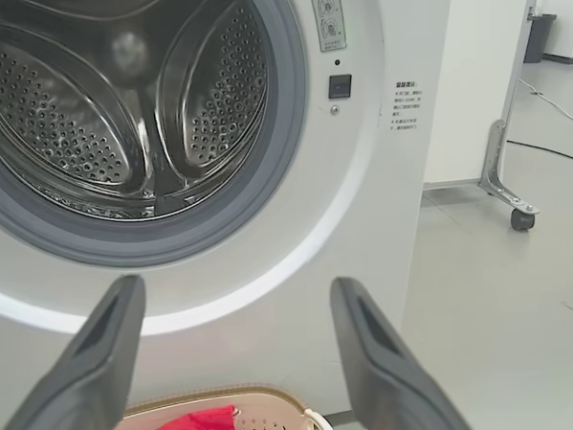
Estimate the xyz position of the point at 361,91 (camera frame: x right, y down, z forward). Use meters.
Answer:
(0.066, -0.108, 0.426)

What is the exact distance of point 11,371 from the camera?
445mm

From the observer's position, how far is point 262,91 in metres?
0.421

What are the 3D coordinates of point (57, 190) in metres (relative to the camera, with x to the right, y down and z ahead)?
(-0.214, -0.022, 0.428)

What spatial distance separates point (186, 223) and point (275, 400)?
0.210m

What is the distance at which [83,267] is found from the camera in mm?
438

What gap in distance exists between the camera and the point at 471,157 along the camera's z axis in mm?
1182

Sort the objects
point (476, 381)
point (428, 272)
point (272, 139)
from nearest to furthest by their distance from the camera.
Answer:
1. point (272, 139)
2. point (476, 381)
3. point (428, 272)

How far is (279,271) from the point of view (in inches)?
19.10

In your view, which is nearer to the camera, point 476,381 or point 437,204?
point 476,381

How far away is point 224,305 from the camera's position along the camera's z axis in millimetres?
486

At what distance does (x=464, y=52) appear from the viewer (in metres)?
1.029

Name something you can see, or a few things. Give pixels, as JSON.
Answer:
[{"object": "drum", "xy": [111, 87]}]

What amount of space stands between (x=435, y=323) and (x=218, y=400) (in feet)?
1.494

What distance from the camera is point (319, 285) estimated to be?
1.630ft

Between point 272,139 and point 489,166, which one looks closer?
point 272,139

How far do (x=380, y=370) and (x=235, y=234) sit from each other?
0.391 m

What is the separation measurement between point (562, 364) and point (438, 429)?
2.624ft
